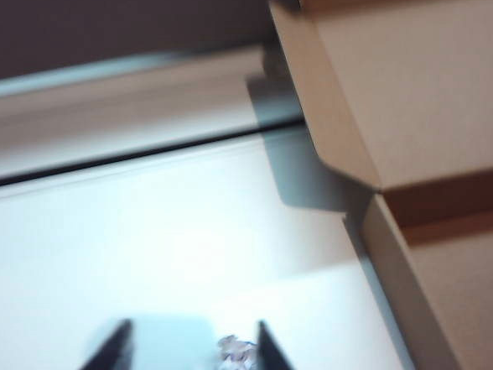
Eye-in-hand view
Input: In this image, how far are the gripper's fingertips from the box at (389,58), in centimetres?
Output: 31.0
